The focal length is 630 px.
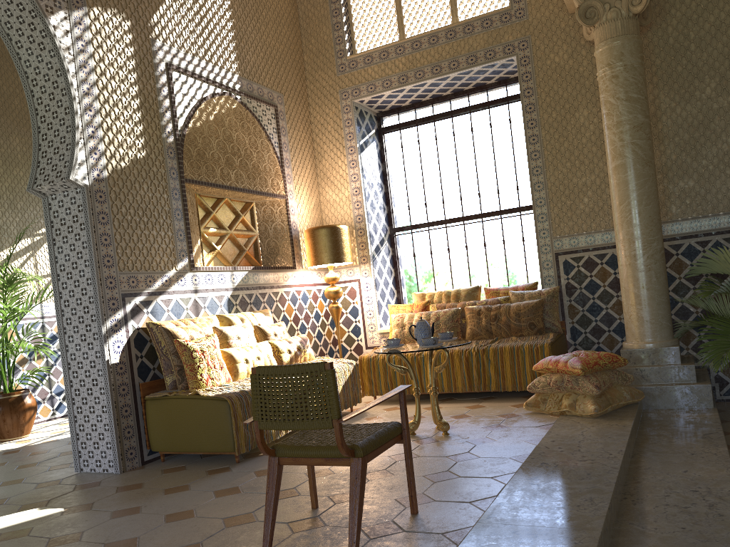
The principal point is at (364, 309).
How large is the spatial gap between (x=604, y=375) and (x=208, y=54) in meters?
6.72

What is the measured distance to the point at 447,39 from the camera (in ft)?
32.7

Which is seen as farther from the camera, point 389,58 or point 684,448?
point 389,58

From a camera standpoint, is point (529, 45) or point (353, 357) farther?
point (353, 357)

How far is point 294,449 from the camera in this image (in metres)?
4.22

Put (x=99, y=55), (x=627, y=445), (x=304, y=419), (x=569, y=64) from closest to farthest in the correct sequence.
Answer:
1. (x=304, y=419)
2. (x=627, y=445)
3. (x=99, y=55)
4. (x=569, y=64)

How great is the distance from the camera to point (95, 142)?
6.92 metres

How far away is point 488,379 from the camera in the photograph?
8.64 metres

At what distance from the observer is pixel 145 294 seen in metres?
7.35

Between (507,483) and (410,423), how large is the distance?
216 centimetres

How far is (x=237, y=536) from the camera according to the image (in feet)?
14.6

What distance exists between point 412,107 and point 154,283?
607 cm

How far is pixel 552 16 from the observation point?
9.27 m

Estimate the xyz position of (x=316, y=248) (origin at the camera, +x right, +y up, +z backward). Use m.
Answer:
(-0.77, 0.96, -9.97)

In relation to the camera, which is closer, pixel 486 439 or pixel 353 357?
pixel 486 439

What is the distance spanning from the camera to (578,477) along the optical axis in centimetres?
491

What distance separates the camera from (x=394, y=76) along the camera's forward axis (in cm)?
1041

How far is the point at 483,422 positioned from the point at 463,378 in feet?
5.10

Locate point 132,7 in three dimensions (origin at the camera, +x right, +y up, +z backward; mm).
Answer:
(-2802, 3630, -7599)

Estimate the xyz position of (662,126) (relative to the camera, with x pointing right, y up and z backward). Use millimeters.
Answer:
(4103, 2516, -8703)

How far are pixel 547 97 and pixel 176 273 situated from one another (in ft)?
19.5

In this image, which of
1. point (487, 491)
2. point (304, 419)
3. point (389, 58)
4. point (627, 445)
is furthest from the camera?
point (389, 58)

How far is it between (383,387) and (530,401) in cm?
253
